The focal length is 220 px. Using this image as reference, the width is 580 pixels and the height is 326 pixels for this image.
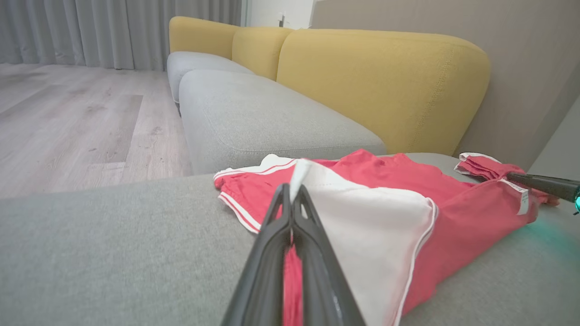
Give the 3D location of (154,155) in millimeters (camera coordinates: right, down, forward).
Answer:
(-638, -83, 1034)

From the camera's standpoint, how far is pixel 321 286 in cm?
6.1

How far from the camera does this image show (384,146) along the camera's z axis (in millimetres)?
718

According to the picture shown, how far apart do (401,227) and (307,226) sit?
0.372 feet

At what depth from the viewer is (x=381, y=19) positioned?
1106 millimetres

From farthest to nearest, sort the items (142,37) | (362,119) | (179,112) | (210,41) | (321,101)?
(142,37)
(210,41)
(179,112)
(321,101)
(362,119)

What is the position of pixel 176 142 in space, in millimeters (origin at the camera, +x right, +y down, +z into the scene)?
(-606, -159, 1174)

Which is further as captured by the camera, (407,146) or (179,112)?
(179,112)

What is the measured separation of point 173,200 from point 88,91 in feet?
7.191

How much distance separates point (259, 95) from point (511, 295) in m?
0.811

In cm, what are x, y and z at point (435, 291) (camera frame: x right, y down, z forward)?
(12.8, 10.4, 18.8)

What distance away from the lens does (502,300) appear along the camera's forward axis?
192mm

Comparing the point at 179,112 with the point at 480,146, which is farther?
the point at 179,112

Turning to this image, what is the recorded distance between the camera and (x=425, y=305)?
0.176 m

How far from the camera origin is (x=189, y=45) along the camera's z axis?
2.217 meters

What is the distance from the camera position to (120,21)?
245.7 centimetres

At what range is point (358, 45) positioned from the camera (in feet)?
2.889

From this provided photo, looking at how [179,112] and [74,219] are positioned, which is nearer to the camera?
[74,219]

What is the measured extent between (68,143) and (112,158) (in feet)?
0.925

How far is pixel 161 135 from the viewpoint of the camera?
1.226 m

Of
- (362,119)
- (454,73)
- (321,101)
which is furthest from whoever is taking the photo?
(321,101)

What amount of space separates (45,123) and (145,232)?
154.1 cm

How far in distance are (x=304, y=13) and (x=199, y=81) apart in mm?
1193
